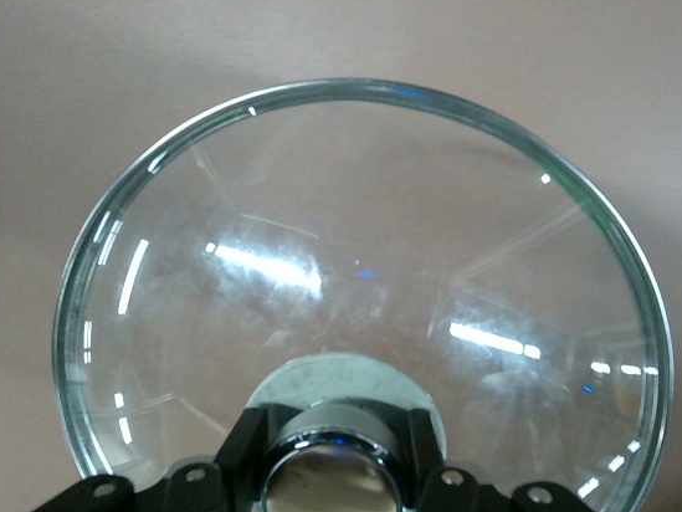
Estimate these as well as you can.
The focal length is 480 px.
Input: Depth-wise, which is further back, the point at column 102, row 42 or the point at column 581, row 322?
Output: Probably the point at column 102, row 42.
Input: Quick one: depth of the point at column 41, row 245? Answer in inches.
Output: Depth: 14.4 in.
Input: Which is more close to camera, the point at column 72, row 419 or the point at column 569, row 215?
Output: The point at column 72, row 419, I think.
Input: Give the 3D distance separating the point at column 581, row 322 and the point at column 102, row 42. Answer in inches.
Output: About 13.2 in apart.
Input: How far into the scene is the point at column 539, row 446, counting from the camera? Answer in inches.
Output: I'd estimate 9.7 in.
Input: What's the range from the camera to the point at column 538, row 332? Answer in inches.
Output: 9.9 in from the camera.
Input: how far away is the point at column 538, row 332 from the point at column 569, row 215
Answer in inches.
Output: They're about 3.1 in apart.
